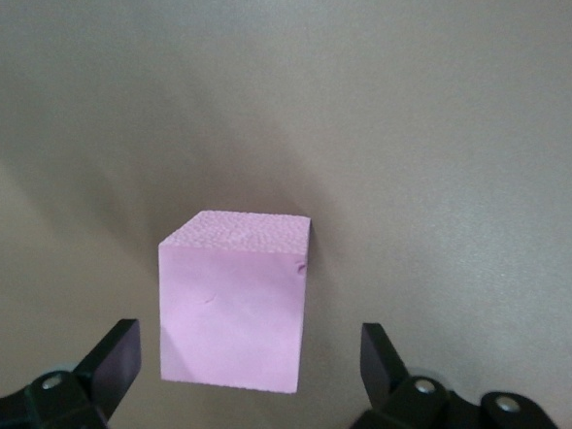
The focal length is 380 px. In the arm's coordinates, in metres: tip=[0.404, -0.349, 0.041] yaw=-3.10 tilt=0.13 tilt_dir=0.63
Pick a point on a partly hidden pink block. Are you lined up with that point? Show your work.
Partly hidden pink block: at (231, 266)
Where the gripper would land: (251, 342)
Gap right in the picture ≈ -0.005 m
Gap up in the picture ≈ 0.038 m
Picture right, in the arm's axes = (cos(yaw), sin(yaw)) = (cos(-3.10), sin(-3.10)) = (-0.999, -0.042)
Picture up, in the arm's axes = (-sin(yaw), cos(yaw)) = (0.042, -0.999)
Move = gap right * picture right + gap up * picture up = -0.005 * (-0.999, -0.042) + 0.038 * (0.042, -0.999) = (0.007, -0.038) m
Goal = tip + move = (0.404, -0.349) + (0.007, -0.038) = (0.411, -0.387) m
Distance to move = sqrt(0.007^2 + (-0.038)^2) = 0.039 m
Lined up (within 0.02 m)? 0.039 >= 0.02, so no
